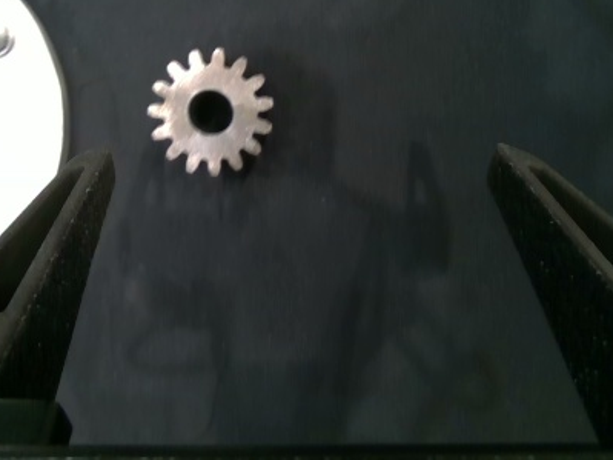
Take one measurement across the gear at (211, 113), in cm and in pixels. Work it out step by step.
True span ≈ 4.0 cm
Opposite edges: (168, 69), (252, 154)
Apparent span = √((252 − 168)² + (154 − 69)²) = 120 px
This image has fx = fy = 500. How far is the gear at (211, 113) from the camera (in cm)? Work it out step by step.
Distance from the camera = focal length × true span / apparent span = 500 × 4.0 / 120 = 16.7 cm
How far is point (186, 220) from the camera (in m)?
0.20
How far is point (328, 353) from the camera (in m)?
0.21
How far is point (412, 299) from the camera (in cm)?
20.3
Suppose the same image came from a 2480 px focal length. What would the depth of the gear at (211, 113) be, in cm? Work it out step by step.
Distance from the camera = focal length × true span / apparent span = 2480 × 4.0 / 120 = 82.7 cm
